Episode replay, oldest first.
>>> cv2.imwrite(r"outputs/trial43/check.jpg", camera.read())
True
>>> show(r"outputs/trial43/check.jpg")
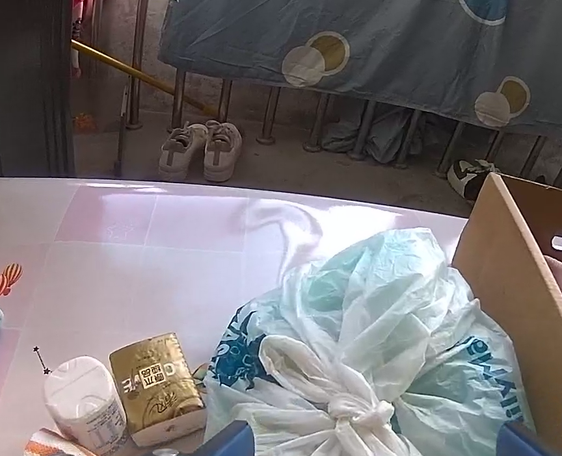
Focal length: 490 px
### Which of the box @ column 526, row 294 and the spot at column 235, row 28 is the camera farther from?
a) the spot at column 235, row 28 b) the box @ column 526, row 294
a

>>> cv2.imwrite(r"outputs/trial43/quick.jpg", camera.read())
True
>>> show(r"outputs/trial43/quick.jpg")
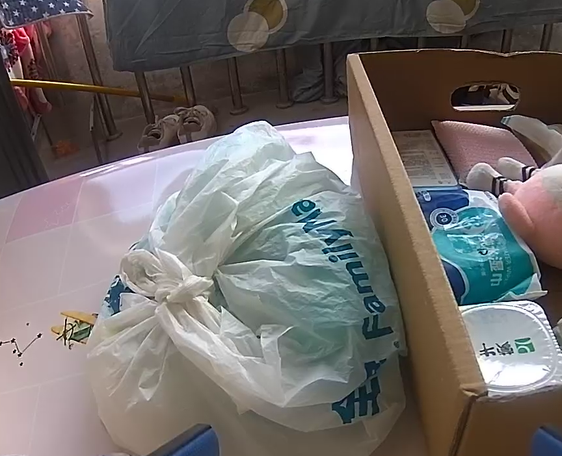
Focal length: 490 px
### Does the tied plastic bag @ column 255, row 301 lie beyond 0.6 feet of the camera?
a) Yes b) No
a

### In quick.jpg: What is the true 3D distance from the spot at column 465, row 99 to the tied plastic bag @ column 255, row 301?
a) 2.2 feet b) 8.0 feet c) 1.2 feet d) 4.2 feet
c

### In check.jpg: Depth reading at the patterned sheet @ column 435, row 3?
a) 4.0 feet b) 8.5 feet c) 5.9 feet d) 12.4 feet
a

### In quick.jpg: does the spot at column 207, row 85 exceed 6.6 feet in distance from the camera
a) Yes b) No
b

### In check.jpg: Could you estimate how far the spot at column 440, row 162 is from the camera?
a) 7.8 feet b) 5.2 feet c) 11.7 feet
b

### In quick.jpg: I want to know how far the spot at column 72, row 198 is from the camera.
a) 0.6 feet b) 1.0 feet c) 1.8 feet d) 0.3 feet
c

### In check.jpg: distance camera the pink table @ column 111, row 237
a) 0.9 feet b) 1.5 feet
b

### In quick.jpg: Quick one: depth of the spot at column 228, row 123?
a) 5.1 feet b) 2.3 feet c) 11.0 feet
a

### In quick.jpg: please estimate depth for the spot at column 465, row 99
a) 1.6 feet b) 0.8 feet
a

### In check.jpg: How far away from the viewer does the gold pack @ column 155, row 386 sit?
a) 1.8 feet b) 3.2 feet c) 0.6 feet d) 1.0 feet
d

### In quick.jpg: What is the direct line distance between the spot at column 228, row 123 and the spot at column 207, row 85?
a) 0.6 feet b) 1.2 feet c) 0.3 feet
a

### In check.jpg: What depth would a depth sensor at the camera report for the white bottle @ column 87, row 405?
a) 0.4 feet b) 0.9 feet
b

